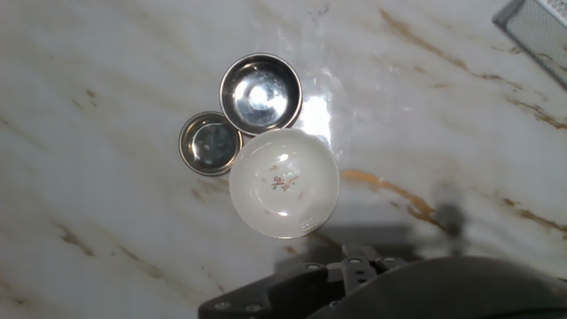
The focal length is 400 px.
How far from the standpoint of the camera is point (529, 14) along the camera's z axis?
36.8cm

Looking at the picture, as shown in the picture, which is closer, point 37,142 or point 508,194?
point 508,194

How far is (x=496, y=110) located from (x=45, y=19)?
450mm

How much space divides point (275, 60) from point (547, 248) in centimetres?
30.6

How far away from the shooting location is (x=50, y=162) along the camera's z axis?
40.1 centimetres

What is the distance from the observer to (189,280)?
390 millimetres

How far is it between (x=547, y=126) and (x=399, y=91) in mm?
139

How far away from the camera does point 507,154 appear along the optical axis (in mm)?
373

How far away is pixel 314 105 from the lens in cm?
38.6

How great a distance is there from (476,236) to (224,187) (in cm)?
24.1

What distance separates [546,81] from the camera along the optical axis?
37.2 cm

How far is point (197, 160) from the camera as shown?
38.7 cm

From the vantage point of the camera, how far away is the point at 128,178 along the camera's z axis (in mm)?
395

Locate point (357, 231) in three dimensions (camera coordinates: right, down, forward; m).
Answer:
(0.065, 0.067, 0.382)

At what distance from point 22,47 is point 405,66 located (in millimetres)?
381

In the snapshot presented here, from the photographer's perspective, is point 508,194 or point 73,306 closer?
point 508,194

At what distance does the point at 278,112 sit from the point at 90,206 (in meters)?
0.207

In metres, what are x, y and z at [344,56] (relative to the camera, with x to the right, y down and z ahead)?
(0.053, -0.101, 0.385)

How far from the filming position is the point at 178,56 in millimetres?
395

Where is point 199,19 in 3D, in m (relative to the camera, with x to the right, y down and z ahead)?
(-0.088, -0.139, 0.394)
